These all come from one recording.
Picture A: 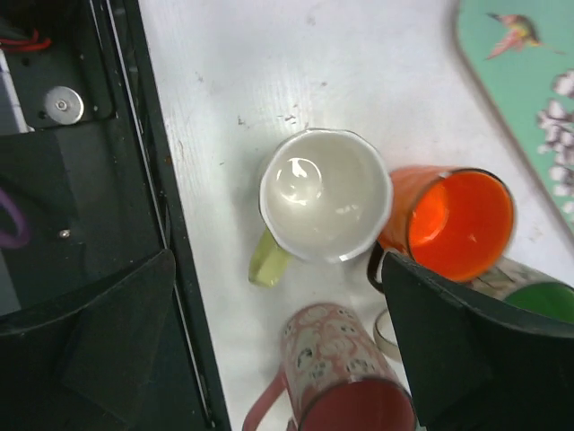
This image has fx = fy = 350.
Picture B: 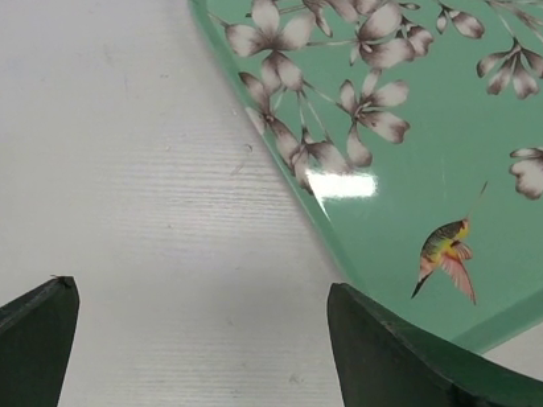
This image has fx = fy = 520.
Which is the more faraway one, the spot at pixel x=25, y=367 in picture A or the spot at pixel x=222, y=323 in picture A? The spot at pixel x=222, y=323 in picture A.
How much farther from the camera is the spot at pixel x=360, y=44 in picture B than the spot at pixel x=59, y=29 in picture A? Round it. 7 centimetres.
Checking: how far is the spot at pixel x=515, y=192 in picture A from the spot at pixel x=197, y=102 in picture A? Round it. 32 centimetres.
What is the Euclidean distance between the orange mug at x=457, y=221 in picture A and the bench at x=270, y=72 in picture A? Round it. 21 centimetres.
